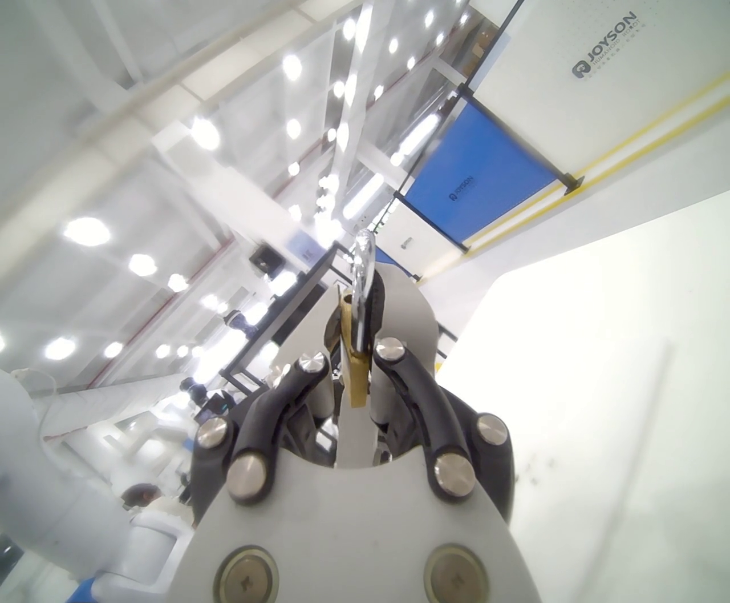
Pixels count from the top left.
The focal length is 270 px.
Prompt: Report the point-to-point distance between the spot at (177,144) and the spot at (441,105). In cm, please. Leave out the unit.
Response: 638

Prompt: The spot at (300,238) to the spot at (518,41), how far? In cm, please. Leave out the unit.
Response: 294

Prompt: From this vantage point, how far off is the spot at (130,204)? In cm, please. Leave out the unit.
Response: 367

